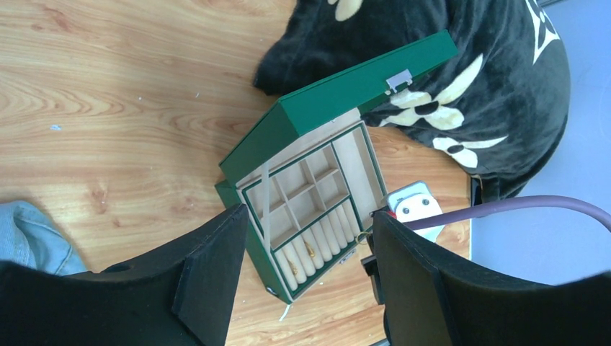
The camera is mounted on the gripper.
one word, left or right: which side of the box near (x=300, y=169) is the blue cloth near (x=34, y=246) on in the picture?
Left.

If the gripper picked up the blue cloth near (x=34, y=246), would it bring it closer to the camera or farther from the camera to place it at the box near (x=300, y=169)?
Farther.

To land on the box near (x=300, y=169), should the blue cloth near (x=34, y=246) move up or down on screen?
Up.

